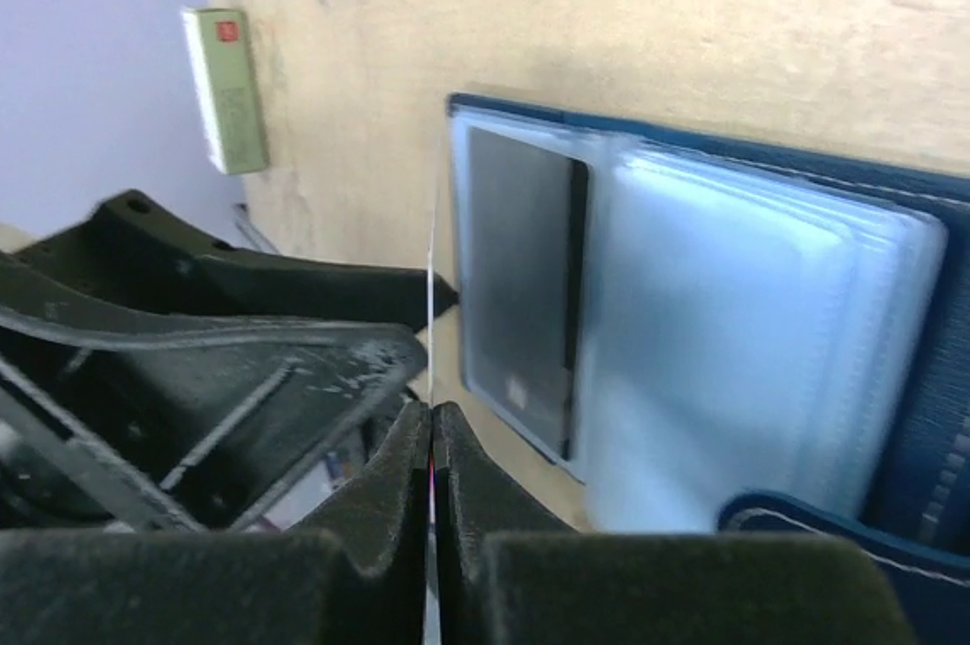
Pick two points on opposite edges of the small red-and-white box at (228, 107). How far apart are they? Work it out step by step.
True size ≈ 11.1 cm
Edge pixels: (212, 9), (240, 173)
Size in the image = √((240 − 212)² + (173 − 9)²) = 166 px
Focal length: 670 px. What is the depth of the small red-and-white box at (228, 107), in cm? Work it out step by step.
Distance from the camera = focal length × true size ÷ size in the image = 670 × 11.1 ÷ 166 = 44.8 cm
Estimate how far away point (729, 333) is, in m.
0.121
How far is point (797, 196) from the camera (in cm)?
10.2
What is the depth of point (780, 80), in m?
0.110
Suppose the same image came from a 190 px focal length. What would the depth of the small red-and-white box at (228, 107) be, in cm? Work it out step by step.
Distance from the camera = focal length × true size ÷ size in the image = 190 × 11.1 ÷ 166 = 12.7 cm
